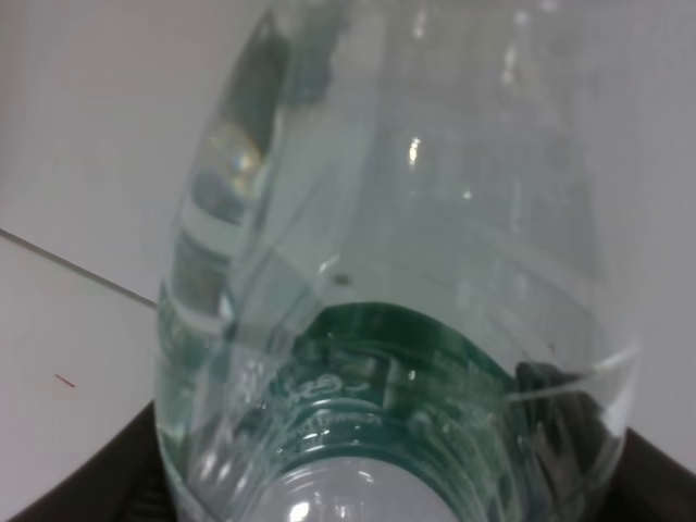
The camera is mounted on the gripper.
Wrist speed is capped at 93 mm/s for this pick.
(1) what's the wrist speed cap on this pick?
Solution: 93 mm/s
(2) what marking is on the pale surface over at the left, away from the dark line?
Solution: a short red dash
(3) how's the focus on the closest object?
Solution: It's soft and blurry, especially toward the top.
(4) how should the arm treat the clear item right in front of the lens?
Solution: Grip it gently and move slowly, since it could be breakable or easily crushed.
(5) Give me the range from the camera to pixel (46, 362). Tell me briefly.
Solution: Roughly 35 cm.
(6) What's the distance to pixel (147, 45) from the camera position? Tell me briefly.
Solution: About 26 cm from the camera.
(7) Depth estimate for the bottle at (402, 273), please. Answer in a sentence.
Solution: It's roughly 28 cm from the lens.
